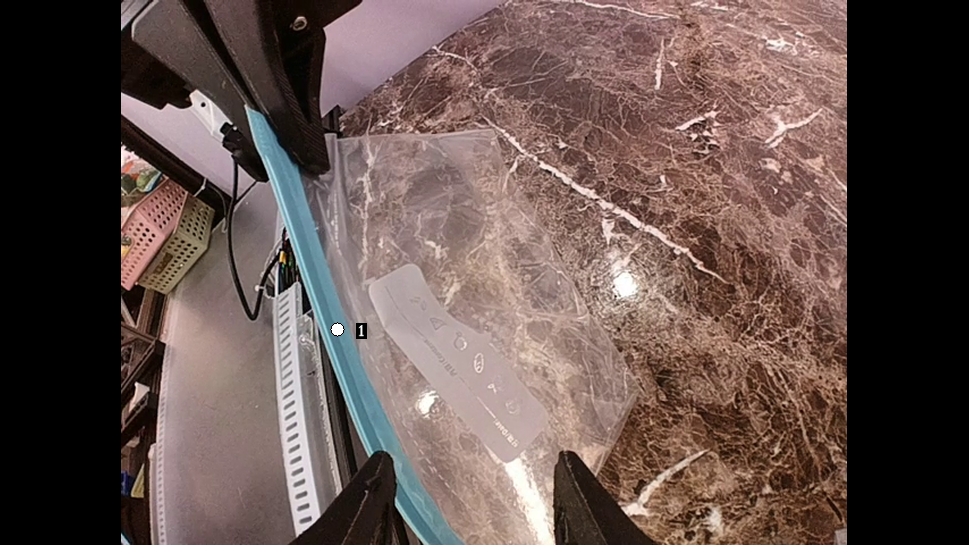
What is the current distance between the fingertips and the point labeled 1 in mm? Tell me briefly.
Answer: The gap from the gripper tips to the point labeled 1 is around 52 mm.
